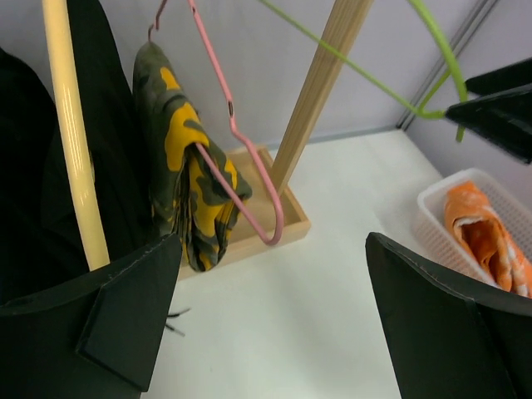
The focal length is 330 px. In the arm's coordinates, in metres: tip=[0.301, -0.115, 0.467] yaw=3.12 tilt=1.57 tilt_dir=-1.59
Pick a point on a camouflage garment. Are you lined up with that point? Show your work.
Camouflage garment: at (193, 207)
Where the gripper would land, going straight down: below the picture
Error right in the picture ≈ -0.056 m
Error up in the picture ≈ 0.141 m
Picture right, in the arm's axes = (cos(yaw), sin(yaw)) = (cos(3.12), sin(3.12)) = (-1.000, 0.022)
Picture up, in the arm's axes = (-sin(yaw), cos(yaw)) = (-0.022, -1.000)
Move = error right × picture right + error up × picture up = -0.056 × (-1.000, 0.022) + 0.141 × (-0.022, -1.000) = (0.053, -0.142) m
Target = tip + move = (0.301, -0.115) + (0.053, -0.142) = (0.354, -0.257) m
Length of the move = √(0.053² + (-0.142)²) = 0.152 m
Lined up (within 0.02 m)? 0.152 ≥ 0.02, so no
